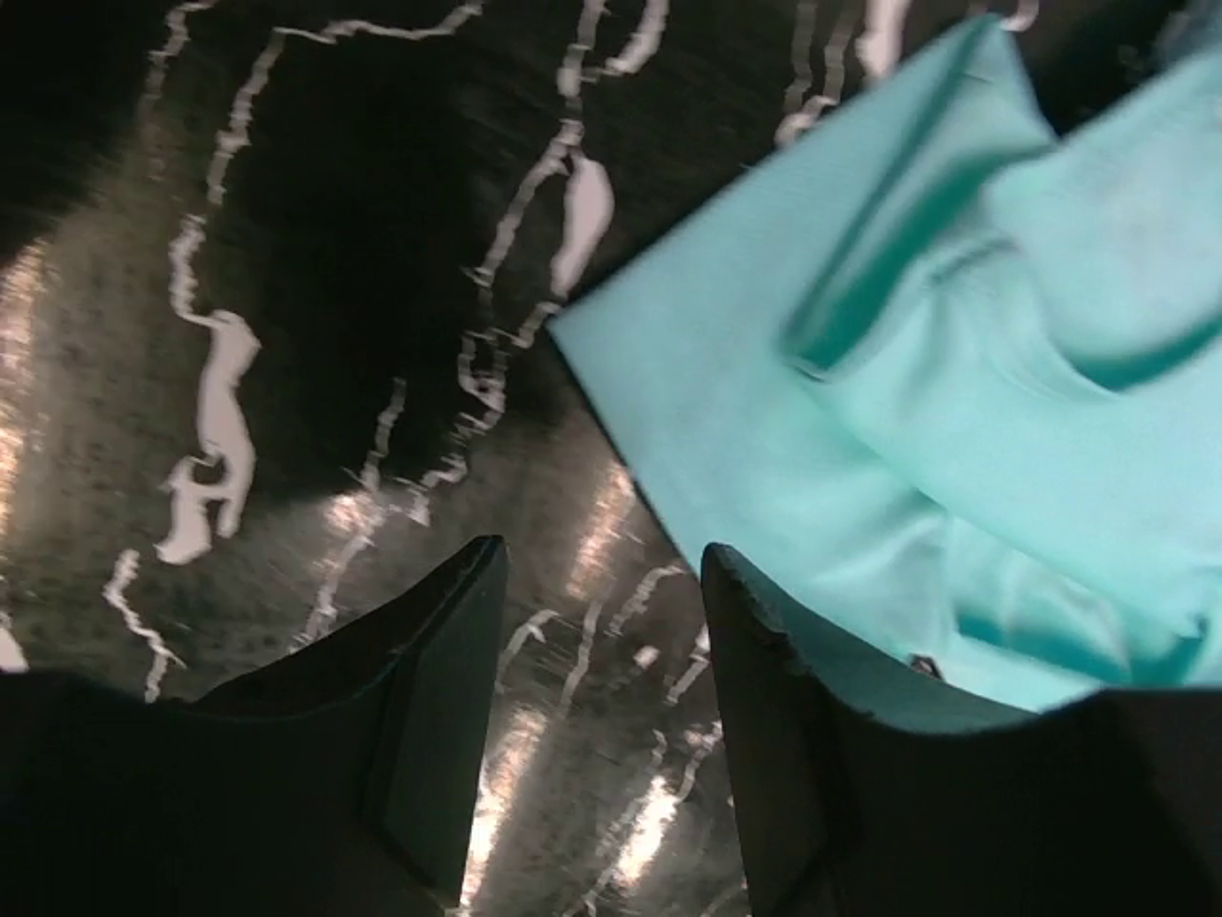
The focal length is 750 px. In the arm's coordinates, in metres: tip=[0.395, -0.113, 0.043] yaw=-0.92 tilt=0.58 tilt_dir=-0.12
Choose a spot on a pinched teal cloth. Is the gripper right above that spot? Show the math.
Pinched teal cloth: at (913, 371)
Spot straight below the gripper: (549, 493)
Offset right in the image ≈ 0.087 m
Offset up in the image ≈ 0.025 m
Image right, in the arm's axes = (cos(yaw), sin(yaw)) = (cos(-0.92), sin(-0.92)) = (0.606, -0.796)
Image up, in the arm's axes = (-sin(yaw), cos(yaw)) = (0.796, 0.606)
Move = offset right × image right + offset up × image up = 0.087 × (0.606, -0.796) + 0.025 × (0.796, 0.606) = (0.073, -0.054) m
Target = tip + move = (0.395, -0.113) + (0.073, -0.054) = (0.468, -0.167) m
Distance to move = √(0.073² + (-0.054)²) = 0.091 m
Lined up (within 0.02 m)? 0.091 ≥ 0.02, so no
